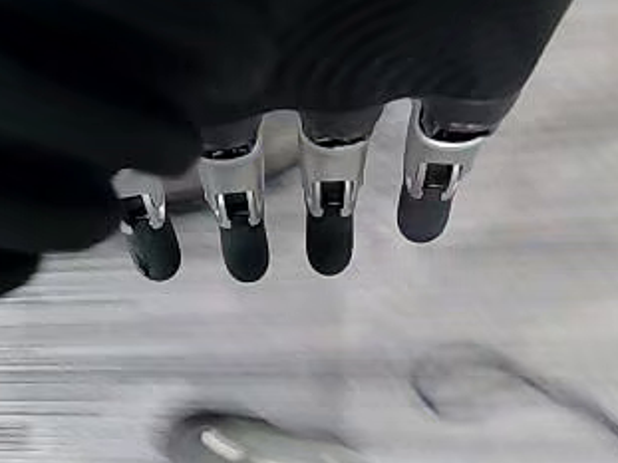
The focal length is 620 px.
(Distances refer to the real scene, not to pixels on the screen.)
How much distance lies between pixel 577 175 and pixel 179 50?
23.39 inches

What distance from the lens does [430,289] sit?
0.581 m

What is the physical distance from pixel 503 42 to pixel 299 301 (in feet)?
1.729

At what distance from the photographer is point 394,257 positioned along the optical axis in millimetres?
590

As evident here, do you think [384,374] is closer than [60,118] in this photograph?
No

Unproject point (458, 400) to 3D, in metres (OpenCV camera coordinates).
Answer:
(0.135, 0.153, 0.558)

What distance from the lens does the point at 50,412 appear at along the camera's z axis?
0.602 metres

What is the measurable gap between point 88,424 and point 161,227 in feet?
1.627

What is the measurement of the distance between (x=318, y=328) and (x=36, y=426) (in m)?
0.301

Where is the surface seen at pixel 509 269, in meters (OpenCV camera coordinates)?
(0.182, 0.036, 0.580)

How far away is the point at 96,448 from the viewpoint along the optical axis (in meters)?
0.587

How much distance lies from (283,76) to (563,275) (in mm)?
560

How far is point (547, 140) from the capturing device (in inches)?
23.71

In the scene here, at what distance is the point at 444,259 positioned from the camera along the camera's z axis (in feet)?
1.922

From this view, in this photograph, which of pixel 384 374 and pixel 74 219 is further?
pixel 384 374

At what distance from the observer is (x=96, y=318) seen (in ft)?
2.004

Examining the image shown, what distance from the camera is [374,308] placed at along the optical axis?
580 millimetres

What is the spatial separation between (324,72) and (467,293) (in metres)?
0.536

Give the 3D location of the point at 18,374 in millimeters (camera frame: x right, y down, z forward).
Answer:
(-295, 145, 614)

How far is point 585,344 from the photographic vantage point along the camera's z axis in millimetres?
560
